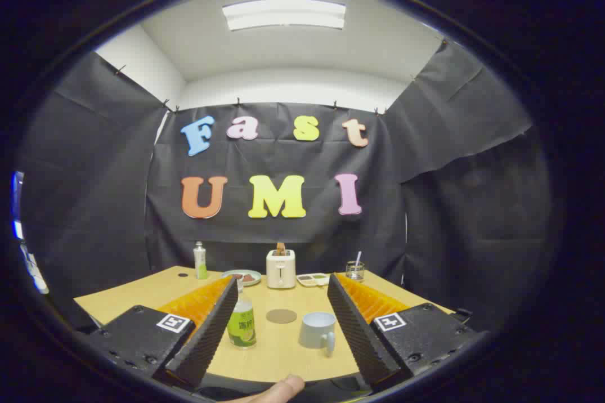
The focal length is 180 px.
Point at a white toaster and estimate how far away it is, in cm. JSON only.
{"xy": [280, 268], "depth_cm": 69.8}
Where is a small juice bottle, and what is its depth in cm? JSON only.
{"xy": [242, 322], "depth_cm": 27.0}
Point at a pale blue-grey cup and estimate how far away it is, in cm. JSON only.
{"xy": [318, 330], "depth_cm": 28.0}
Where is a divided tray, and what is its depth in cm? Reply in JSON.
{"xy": [313, 278], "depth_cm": 78.8}
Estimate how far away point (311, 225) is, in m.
1.04
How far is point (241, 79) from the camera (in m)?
1.29
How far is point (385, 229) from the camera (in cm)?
105.4
